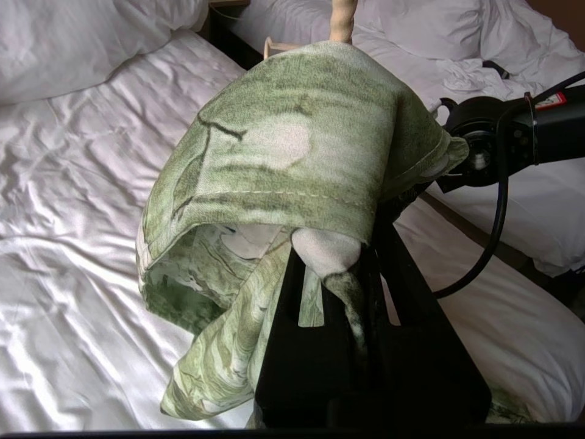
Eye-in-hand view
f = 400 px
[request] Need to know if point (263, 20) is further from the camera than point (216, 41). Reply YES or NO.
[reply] NO.
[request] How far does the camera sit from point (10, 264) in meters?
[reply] 0.529 meters.
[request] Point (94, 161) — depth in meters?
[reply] 0.684 meters.
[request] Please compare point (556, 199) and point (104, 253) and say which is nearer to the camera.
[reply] Point (104, 253).
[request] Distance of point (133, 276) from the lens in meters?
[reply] 0.546 meters.
